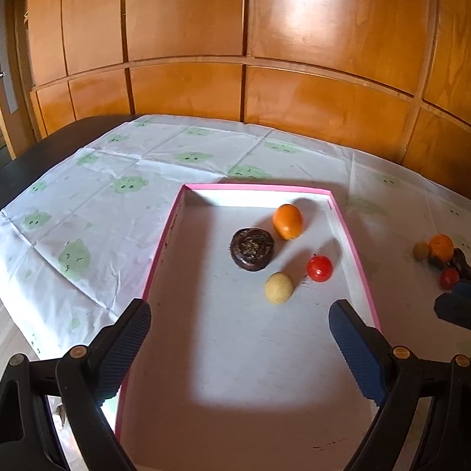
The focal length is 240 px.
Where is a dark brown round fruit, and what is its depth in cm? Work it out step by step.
Location: (251, 248)
Edge pixels: (229, 249), (273, 249)
Span in the image = 273 - 229 = 44 px
Actual span ≈ 4.1 cm
Distance from the camera = focal length * actual span / span in the image = 240 * 4.1 / 44 = 22.4 cm
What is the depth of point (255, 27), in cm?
38.2
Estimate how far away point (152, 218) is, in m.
0.291
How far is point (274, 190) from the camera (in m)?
0.293
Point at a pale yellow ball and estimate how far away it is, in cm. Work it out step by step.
Location: (277, 289)
Edge pixels: (267, 299), (288, 278)
Span in the image = sqrt((288 - 267)^2 + (299 - 278)^2) = 30 px
Actual span ≈ 2.5 cm
Distance from the camera = focal length * actual span / span in the image = 240 * 2.5 / 30 = 20.0 cm
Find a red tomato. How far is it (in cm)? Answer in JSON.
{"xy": [319, 267], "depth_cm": 21.3}
